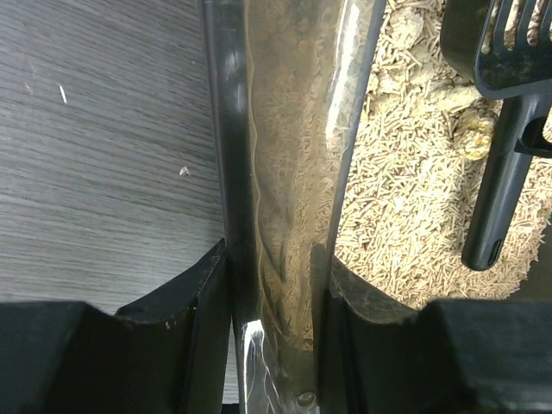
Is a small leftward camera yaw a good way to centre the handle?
No
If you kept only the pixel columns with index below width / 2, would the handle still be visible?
No
